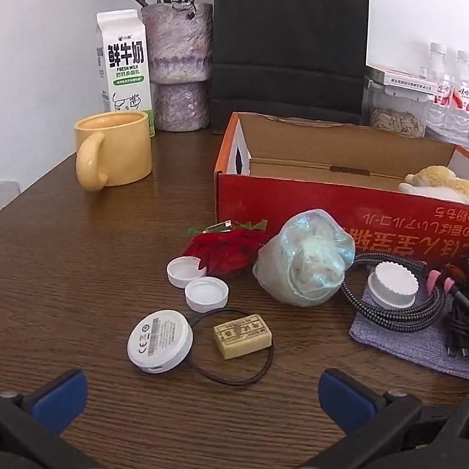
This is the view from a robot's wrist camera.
Prompt: Before I do anything, I need to know how wide the crumpled pale-green wrapper ball at (305, 264) is. (in m)
Response: 0.066m

Prompt: closer to camera: the red fabric flower at (222, 251) or the small tan block at (243, 336)?
Response: the small tan block

Prompt: What distance is the cluttered brown table at (11, 273) from the camera at (m)?
Response: 0.293m

Prompt: Which has the lower depth value, the yellow-and-white plush toy at (444, 185) or the open red cardboard box at (376, 229)?
Response: the open red cardboard box

Prompt: What's the camera's distance to the crumpled pale-green wrapper ball at (305, 264) (m)?
Response: 0.217m

Prompt: Along the viewing direction, how far away is the white round disc at (160, 340) (m)?
Response: 0.210m

Prompt: What's the grasp width for the white round disc at (160, 340) (m)?
Response: 0.041m

